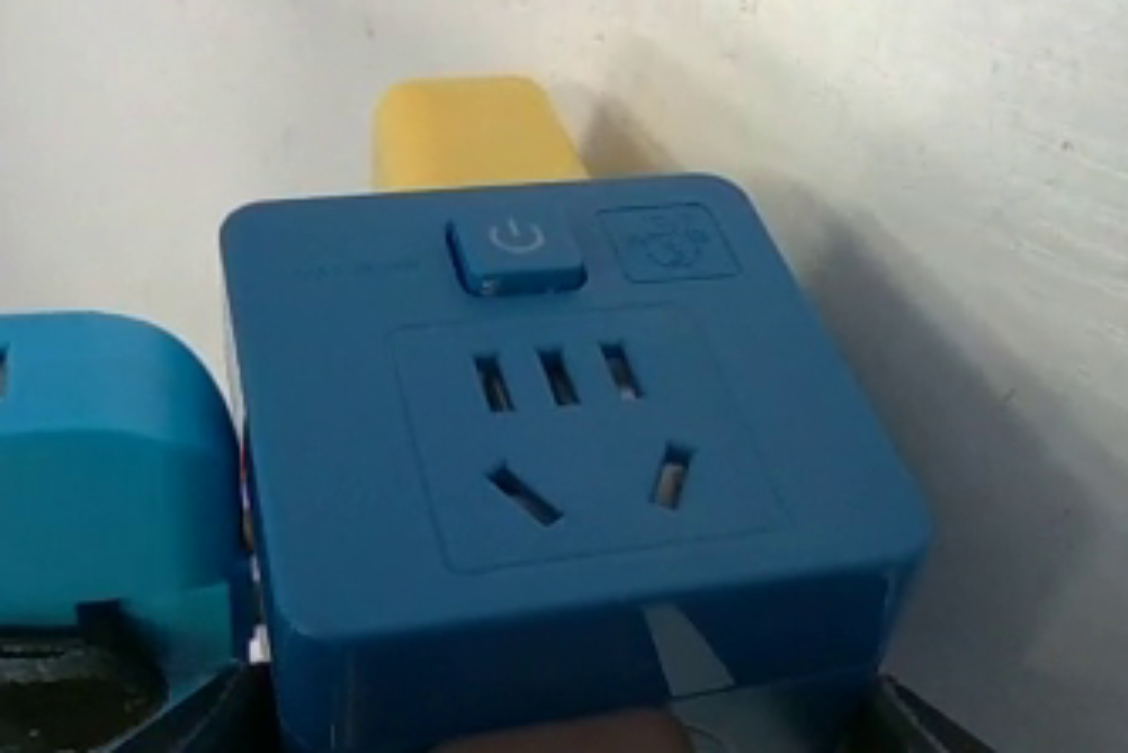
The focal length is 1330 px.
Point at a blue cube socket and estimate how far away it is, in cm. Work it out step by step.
Location: (592, 474)
Endpoints: (264, 581), (920, 495)
Size in pixels = sqrt((920 - 264)**2 + (581 - 495)**2) = 662 px
Actual size ~ 5.9 cm
Distance = focal length * actual size / size in pixels = 1330 * 5.9 / 662 = 11.9 cm
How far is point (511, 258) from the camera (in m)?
0.134
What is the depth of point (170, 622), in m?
0.139
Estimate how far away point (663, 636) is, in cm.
11.6
